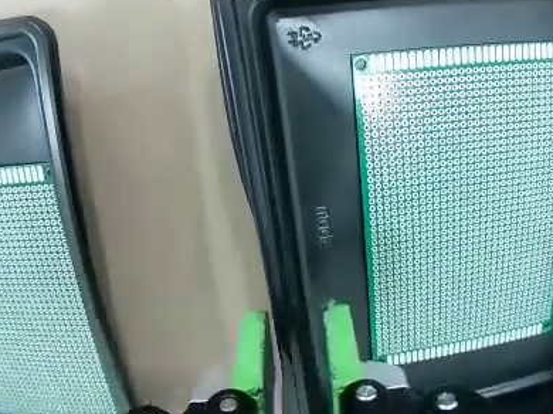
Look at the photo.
Question: Report the depth value at point (419, 255). Roughly is fine. Don't use digits.
Answer: seventeen centimetres

Question: How far is point (411, 23) from where the picture was taken? Roughly is fine. Don't use digits.
Answer: fifteen centimetres

Question: How far are point (419, 255) and point (373, 325) from each other? Roughly is fine. Don't use digits.
Answer: three centimetres

Question: Distance of point (206, 217) from the lens? Roughly is fine. Don't use digits.
Answer: seventeen centimetres

